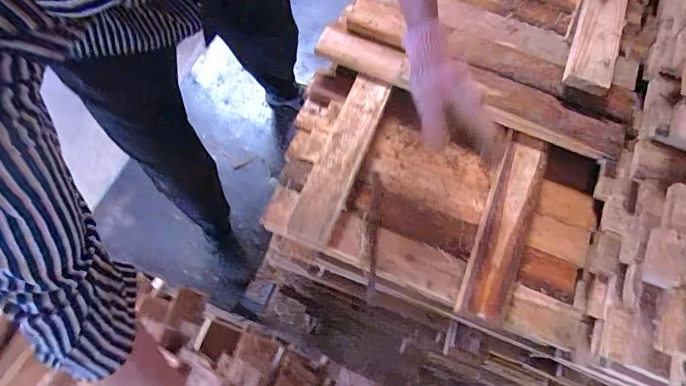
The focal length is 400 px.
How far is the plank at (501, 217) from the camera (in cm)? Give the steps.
Edge pixels: (531, 137), (477, 320)
Actual span ≈ 29.3 cm
Span in the image = √((531 - 477)² + (320 - 137)²) = 191 px
Distance = focal length × actual span / span in the image = 400 × 29.3 / 191 = 61.4 cm
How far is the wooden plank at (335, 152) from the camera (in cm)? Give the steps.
Edge pixels: (374, 80), (304, 242)
Actual span ≈ 28.0 cm
Span in the image = √((374 - 304)² + (242 - 80)²) = 176 px
Distance = focal length × actual span / span in the image = 400 × 28.0 / 176 = 63.6 cm
